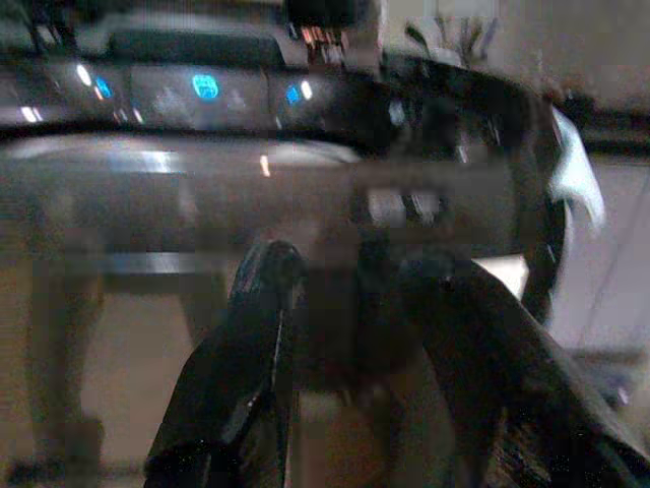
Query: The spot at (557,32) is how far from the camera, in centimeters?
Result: The spot at (557,32) sits about 101.6 centimeters away.
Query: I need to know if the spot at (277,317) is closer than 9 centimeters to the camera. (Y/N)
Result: Y
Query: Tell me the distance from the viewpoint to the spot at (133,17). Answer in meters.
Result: About 0.468 meters from the camera.
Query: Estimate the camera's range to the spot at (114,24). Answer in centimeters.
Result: It's roughly 46.5 centimeters from the lens.
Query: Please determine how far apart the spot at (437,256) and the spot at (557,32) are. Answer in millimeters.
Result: ~1195 millimeters
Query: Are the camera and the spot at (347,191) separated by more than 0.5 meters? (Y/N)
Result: N
